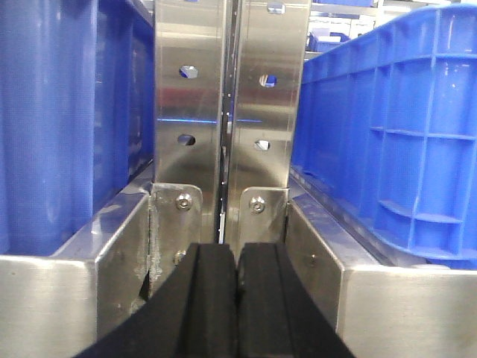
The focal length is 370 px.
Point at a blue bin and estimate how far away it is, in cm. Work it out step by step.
Pixel: (386, 130)
Opposite edges: (384, 24), (384, 242)
Span in the image = 242 − 24 = 218 px
Actual span ≈ 15.4 cm
Depth = focal length × actual span / span in the image = 370 × 15.4 / 218 = 26.1 cm
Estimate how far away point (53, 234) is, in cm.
22.2
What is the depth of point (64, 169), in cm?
23.1
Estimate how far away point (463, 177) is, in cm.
23.7
